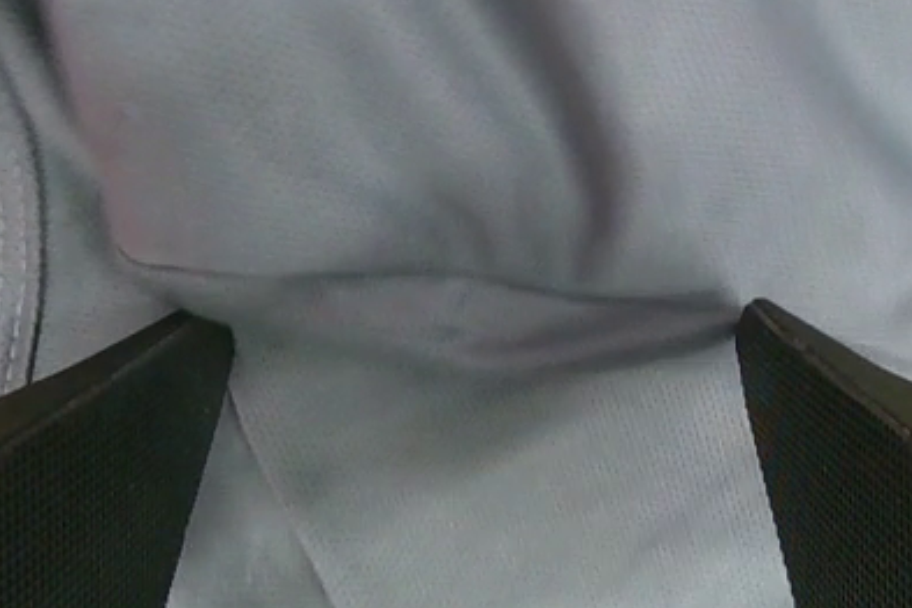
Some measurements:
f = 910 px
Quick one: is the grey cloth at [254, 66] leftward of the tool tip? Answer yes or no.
yes
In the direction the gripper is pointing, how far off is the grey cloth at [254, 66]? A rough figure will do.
Close to 3 cm.
